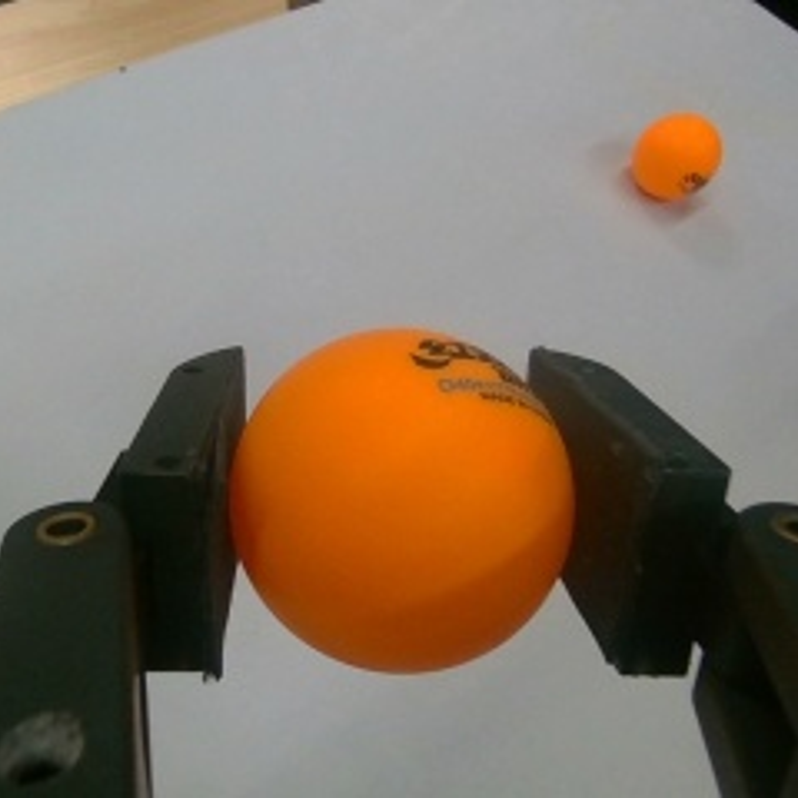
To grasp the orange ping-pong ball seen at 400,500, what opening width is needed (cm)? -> About 4.1 cm
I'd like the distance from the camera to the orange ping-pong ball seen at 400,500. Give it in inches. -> About 3.1 in
